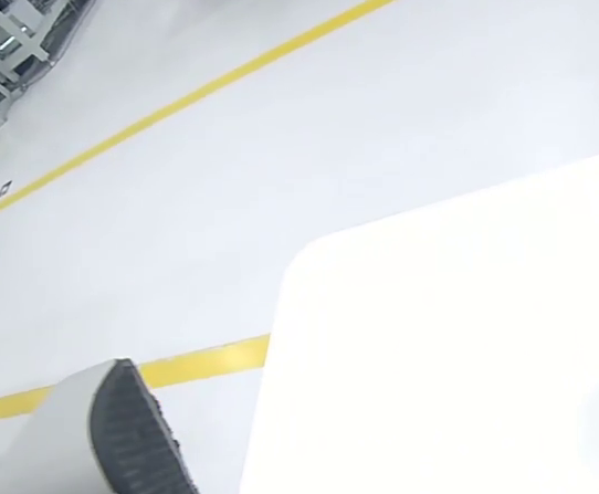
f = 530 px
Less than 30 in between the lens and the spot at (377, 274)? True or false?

True.

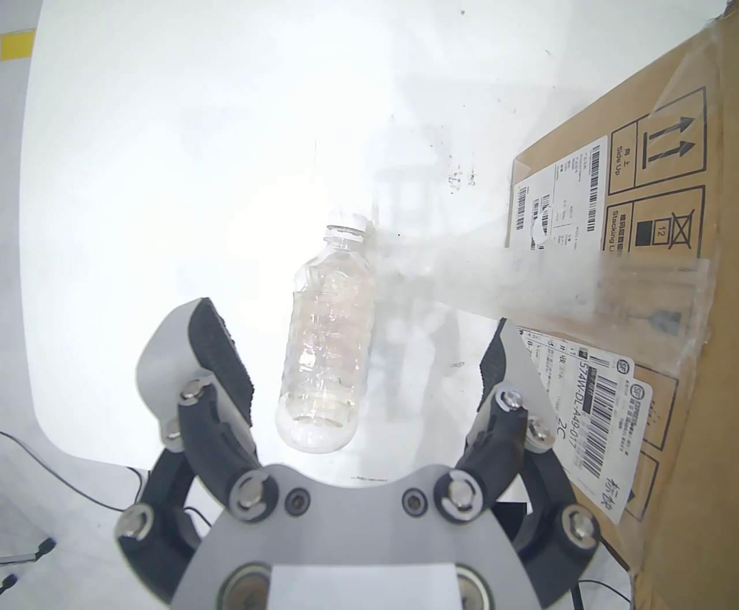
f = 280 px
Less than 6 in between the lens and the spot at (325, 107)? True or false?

False.

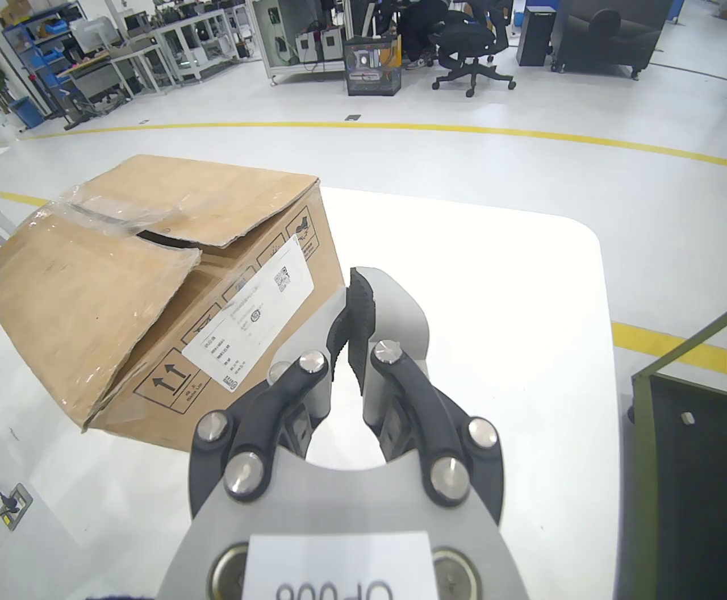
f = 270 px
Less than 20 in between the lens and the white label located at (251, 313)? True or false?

True.

